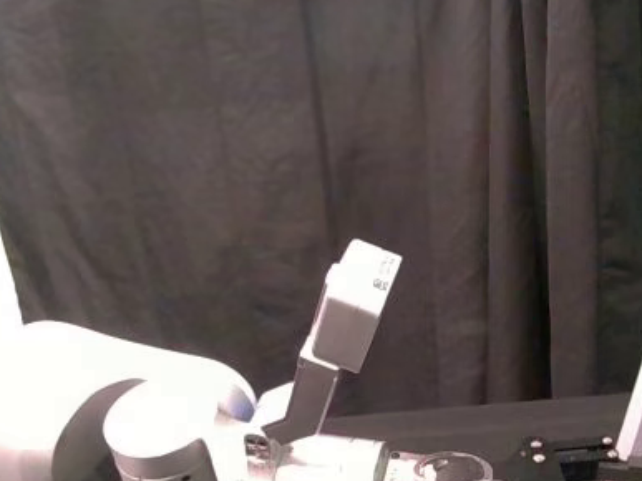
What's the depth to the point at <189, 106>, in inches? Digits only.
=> 48.8
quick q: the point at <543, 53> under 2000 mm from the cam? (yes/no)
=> Yes.
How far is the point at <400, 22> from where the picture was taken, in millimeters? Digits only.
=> 1109
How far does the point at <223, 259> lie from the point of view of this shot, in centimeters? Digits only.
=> 127.5
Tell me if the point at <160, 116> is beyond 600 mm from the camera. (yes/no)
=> Yes.
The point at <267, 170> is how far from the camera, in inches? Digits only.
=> 48.0
